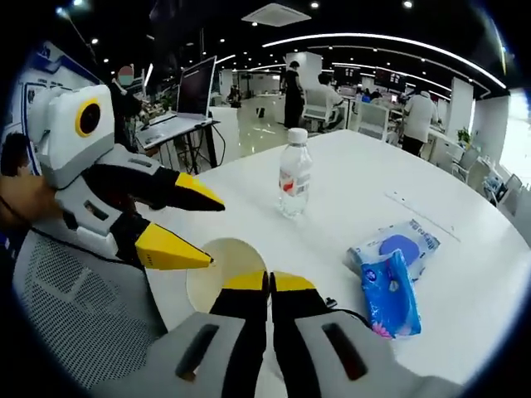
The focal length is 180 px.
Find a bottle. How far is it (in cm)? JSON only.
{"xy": [295, 161], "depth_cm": 29.2}
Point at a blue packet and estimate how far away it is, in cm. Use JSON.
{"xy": [386, 282], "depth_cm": 18.7}
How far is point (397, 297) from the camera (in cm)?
16.2
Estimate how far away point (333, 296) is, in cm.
21.4
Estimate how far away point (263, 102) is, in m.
4.961
